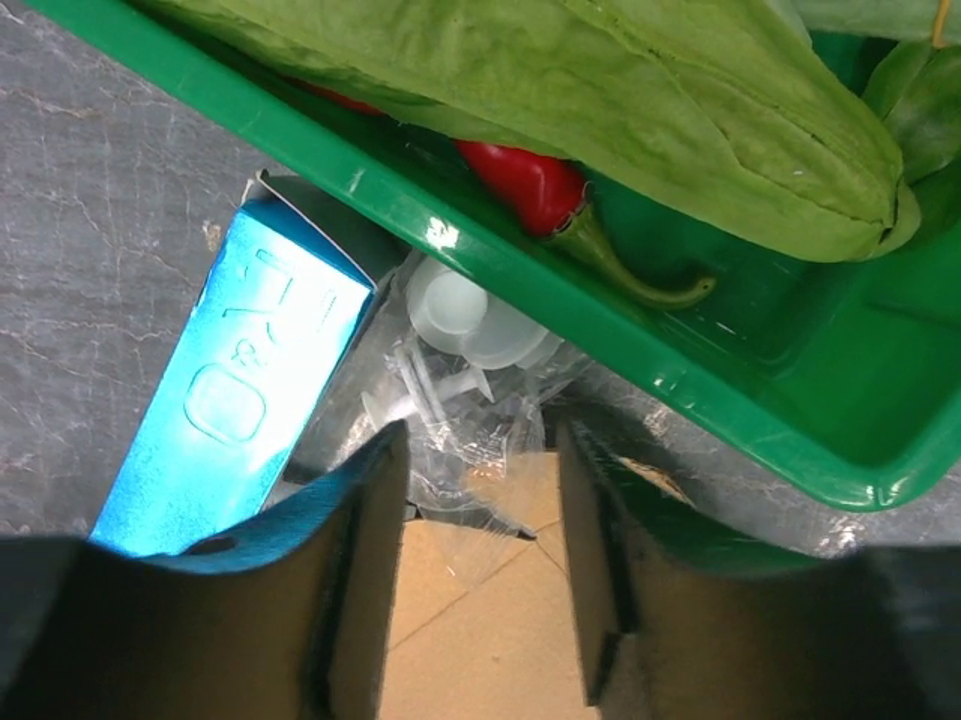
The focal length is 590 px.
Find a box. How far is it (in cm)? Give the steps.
Pixel: (302, 269)
Opposite edges: (176, 349), (310, 414)
Apparent span = sqrt((310 - 176)^2 + (414 - 349)^2) = 149 px
Actual span: about 3.9 cm
Depth = focal length * actual span / apparent span = 590 * 3.9 / 149 = 15.4 cm
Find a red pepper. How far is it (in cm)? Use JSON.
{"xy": [542, 188], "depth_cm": 15.8}
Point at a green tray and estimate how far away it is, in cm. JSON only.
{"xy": [822, 368], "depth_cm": 17.0}
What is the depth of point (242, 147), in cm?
19.0
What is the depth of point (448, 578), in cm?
21.0
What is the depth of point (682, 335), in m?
0.17
